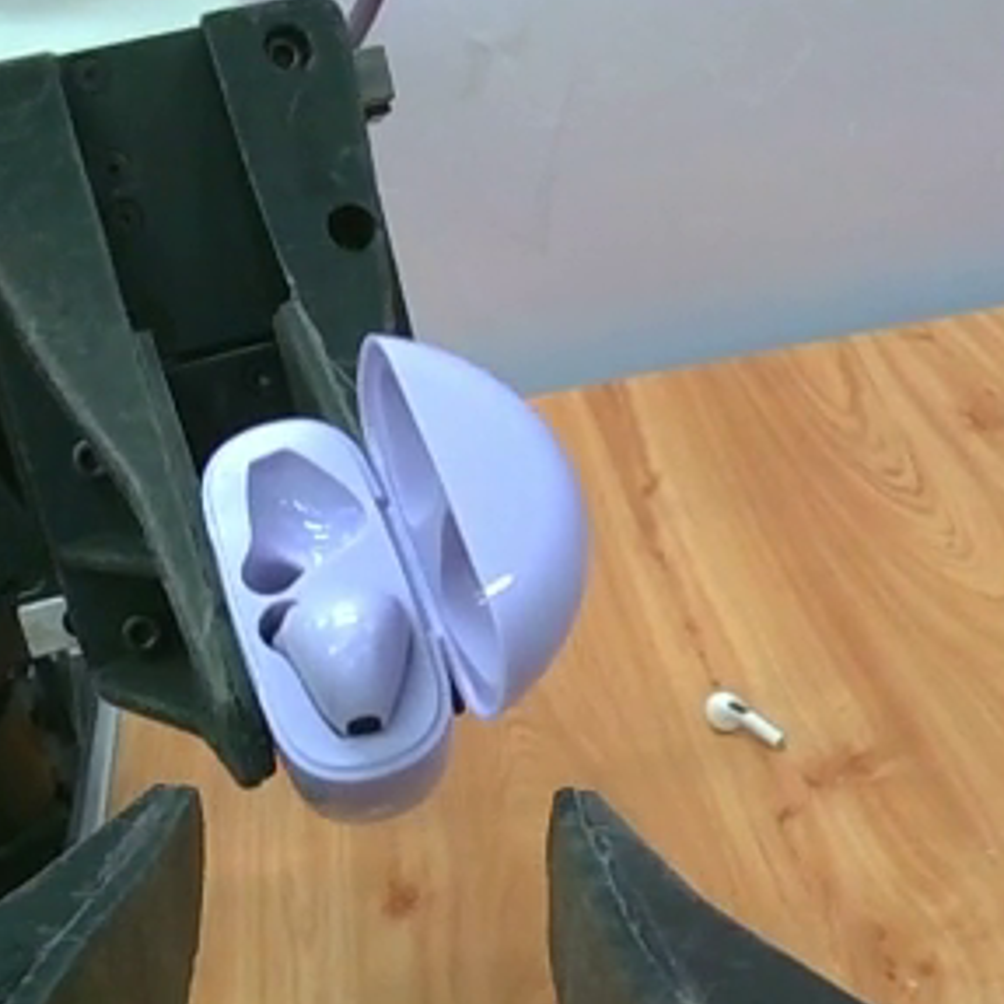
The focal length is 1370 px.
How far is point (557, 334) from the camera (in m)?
0.772
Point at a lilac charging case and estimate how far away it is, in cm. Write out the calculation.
Location: (460, 519)
Edges: (253, 673), (562, 449)
Apparent span = √((562 − 253)² + (673 − 449)²) = 382 px
True span ≈ 4.2 cm
Distance from the camera = focal length × true span / apparent span = 1370 × 4.2 / 382 = 15.1 cm
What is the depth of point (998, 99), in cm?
71.2
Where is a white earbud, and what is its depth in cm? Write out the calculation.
Location: (344, 641)
Edges: (304, 595), (397, 700)
Apparent span = √((397 − 304)² + (700 − 595)²) = 140 px
True span ≈ 1.5 cm
Distance from the camera = focal length × true span / apparent span = 1370 × 1.5 / 140 = 14.7 cm
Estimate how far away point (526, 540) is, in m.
0.140
